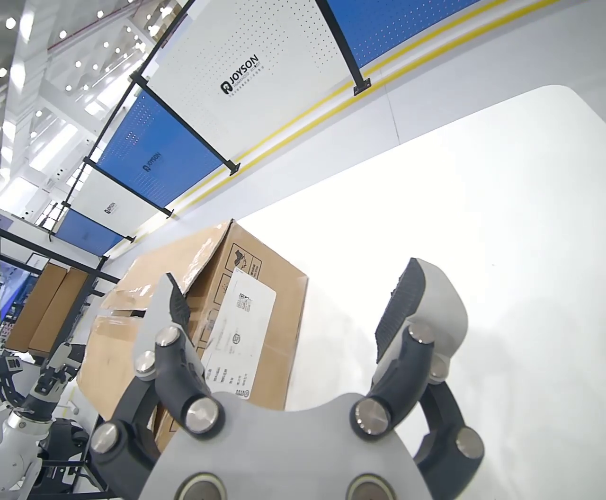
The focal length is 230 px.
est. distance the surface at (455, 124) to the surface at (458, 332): 15 inches
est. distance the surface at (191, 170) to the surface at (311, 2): 69 inches
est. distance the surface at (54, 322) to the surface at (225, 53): 79 inches
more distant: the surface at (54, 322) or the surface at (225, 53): The surface at (225, 53)
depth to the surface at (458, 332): 3 inches
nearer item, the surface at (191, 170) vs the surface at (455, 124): The surface at (455, 124)
